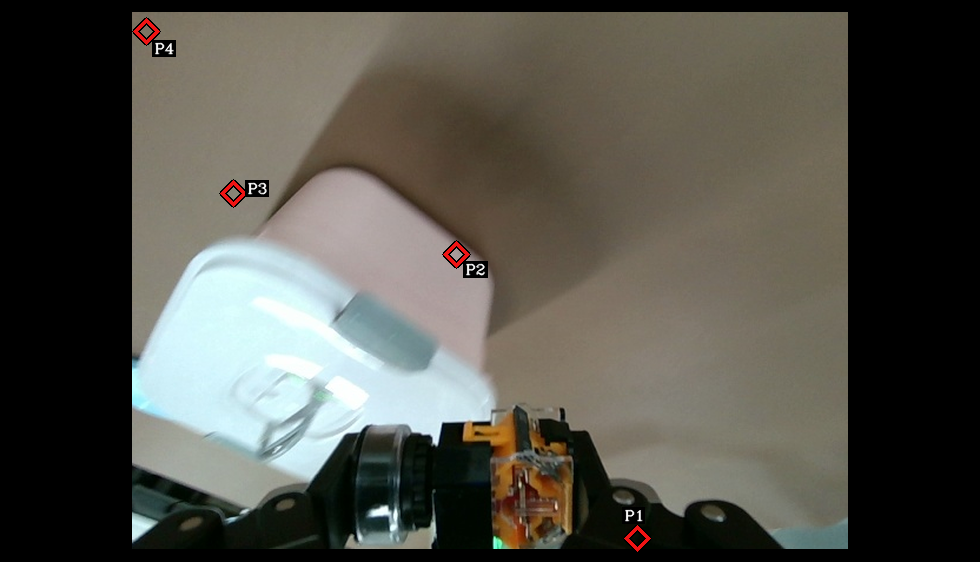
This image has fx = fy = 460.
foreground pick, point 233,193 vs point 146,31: point 146,31
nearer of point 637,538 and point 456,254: point 637,538
